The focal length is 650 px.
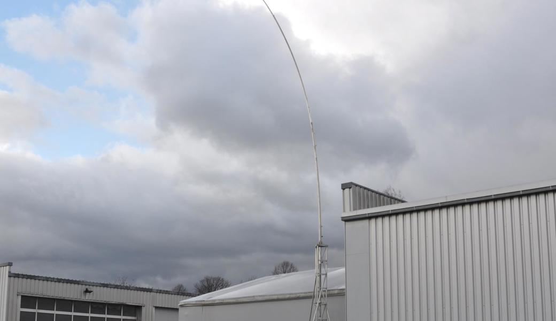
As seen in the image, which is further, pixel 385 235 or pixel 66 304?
pixel 66 304

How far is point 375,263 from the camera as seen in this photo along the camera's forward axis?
791 inches

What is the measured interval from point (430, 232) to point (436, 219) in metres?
0.45

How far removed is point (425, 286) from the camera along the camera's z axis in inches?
738

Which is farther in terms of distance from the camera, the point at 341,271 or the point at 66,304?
the point at 66,304

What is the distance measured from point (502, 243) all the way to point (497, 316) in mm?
1920

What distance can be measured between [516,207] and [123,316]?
93.1 ft

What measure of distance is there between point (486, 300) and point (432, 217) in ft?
9.22

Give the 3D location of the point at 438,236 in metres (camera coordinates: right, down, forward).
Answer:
(4.61, 2.18, 18.78)

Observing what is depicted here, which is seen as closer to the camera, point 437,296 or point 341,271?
point 437,296

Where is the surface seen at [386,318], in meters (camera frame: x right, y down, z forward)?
(3.24, 4.68, 19.41)

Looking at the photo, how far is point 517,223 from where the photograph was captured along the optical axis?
1716cm

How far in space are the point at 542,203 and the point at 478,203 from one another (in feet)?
5.87

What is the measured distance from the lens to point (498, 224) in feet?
57.4

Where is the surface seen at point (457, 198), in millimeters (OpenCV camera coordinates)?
(5056, 1074, 18328)

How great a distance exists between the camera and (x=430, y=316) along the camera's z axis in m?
18.4

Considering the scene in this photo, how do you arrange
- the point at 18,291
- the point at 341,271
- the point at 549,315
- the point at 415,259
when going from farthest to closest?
the point at 18,291, the point at 341,271, the point at 415,259, the point at 549,315

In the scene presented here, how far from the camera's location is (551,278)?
16.4 m

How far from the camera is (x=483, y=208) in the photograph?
17891 mm

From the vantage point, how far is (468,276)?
1788cm

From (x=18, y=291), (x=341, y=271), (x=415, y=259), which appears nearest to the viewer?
(x=415, y=259)

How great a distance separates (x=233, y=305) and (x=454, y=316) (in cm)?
1061

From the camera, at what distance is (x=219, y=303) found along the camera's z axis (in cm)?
2669
